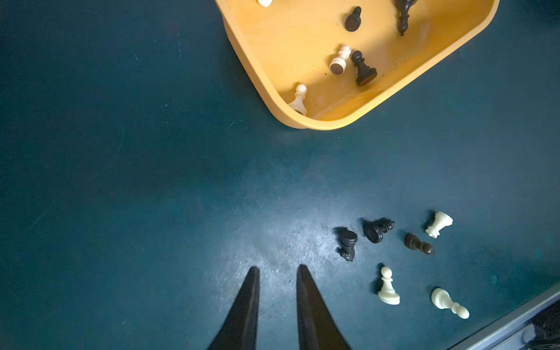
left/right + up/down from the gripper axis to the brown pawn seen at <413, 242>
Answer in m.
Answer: Right: 0.156 m, down: 0.083 m.
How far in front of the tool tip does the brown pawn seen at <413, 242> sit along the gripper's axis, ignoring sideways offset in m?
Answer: 0.103 m.
